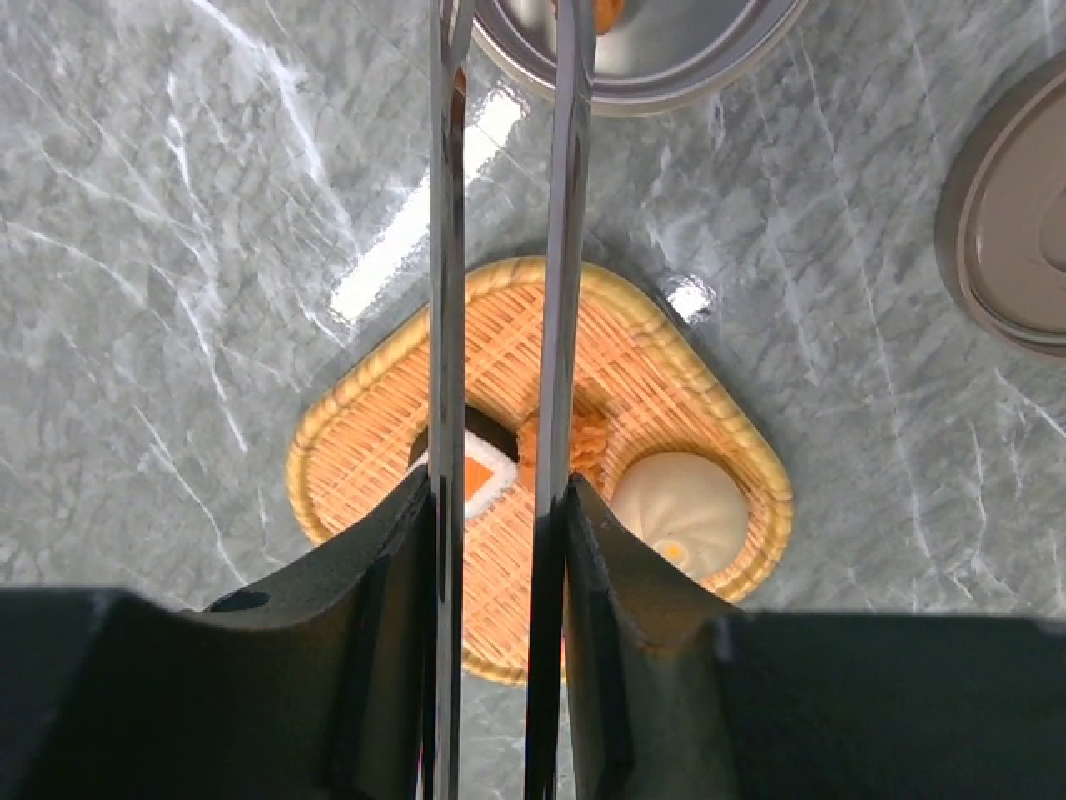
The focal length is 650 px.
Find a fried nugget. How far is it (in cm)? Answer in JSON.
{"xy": [583, 447], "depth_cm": 27.1}
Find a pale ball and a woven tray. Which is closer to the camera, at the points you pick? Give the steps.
Pale ball: at (675, 519), depth ≈ 26.6 cm
Woven tray: at (358, 440), depth ≈ 29.7 cm
Comparison: 26.6 < 29.7
Answer: pale ball
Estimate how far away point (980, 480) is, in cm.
29.7
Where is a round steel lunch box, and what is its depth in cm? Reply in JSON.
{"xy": [683, 57], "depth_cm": 23.2}
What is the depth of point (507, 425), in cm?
29.3
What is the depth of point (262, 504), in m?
0.341
